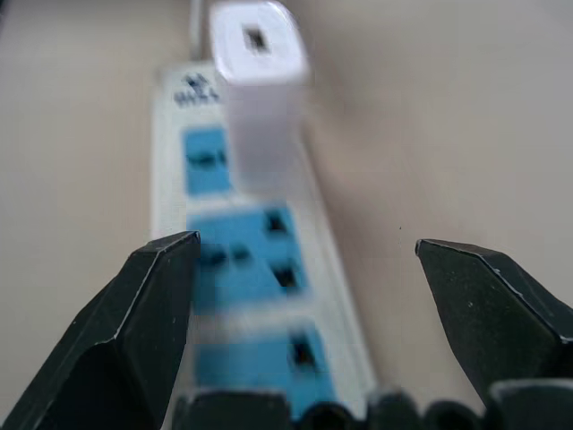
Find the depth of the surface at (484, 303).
About 0.073 m.
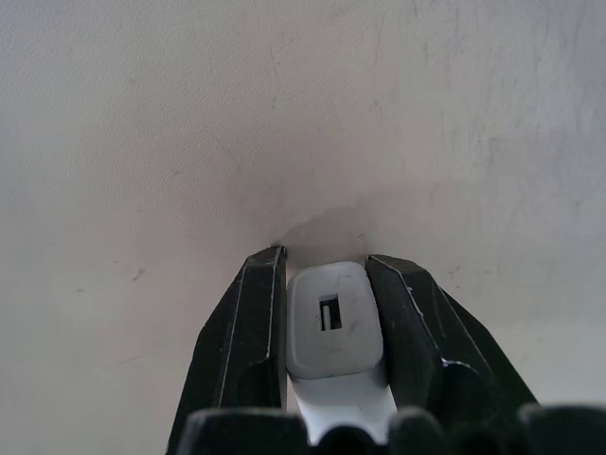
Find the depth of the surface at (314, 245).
About 0.105 m.
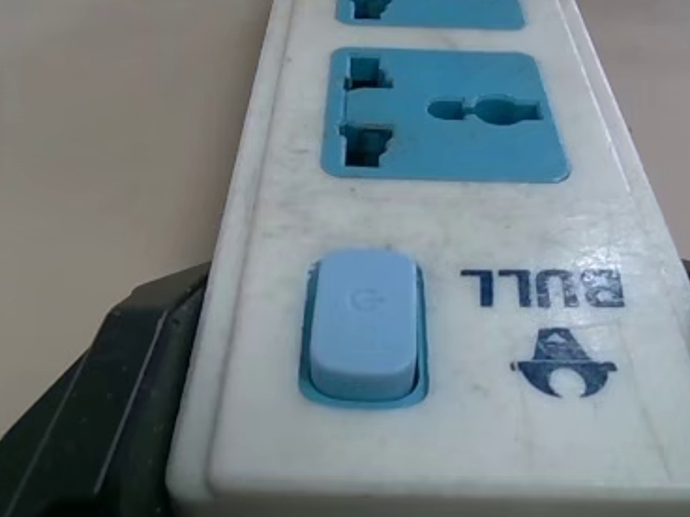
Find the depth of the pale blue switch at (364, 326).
About 0.075 m.
